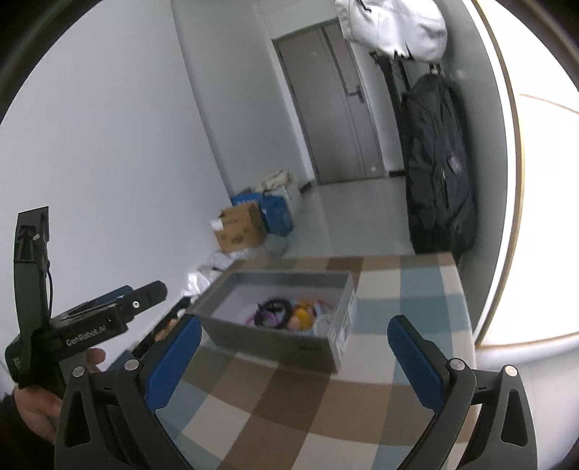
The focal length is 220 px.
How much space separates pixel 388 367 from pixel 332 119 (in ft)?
8.317

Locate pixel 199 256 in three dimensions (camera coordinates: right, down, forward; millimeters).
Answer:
(-563, 30, 1226)

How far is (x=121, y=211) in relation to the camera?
31.42 inches

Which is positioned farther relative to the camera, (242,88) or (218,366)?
(242,88)

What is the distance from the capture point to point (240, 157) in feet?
5.173

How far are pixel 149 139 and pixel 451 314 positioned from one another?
1.338 metres

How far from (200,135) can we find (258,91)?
3.249 feet

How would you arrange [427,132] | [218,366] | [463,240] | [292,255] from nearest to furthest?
1. [218,366]
2. [427,132]
3. [463,240]
4. [292,255]

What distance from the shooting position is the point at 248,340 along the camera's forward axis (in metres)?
0.230

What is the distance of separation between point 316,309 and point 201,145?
134.3cm

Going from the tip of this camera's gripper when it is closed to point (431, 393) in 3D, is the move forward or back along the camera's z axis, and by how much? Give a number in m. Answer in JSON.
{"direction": "back", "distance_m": 0.073}

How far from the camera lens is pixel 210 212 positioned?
1298mm

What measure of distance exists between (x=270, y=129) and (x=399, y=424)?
2.244 metres

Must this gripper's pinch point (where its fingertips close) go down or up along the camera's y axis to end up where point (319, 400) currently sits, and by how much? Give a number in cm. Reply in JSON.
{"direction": "down", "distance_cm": 10.6}

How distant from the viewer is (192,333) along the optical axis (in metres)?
0.090

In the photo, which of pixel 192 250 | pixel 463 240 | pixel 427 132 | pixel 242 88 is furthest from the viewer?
pixel 242 88

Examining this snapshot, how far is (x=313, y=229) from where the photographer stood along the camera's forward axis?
1584 millimetres

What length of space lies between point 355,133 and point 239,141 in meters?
1.313

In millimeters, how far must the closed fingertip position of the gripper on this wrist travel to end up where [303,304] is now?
147

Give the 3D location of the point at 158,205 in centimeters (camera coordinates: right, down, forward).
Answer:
(-70.6, -23.7, 98.0)

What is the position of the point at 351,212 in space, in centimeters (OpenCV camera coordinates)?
(43.2, -30.4, 167.2)

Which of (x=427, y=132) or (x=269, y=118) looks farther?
(x=269, y=118)

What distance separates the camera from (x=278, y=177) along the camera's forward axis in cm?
151.2

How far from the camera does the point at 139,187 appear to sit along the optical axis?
87.0 cm

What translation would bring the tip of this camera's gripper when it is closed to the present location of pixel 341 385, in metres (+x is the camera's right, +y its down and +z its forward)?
(0.044, 0.095, 0.058)

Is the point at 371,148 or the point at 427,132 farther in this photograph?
the point at 371,148

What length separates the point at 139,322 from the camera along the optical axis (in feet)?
2.818
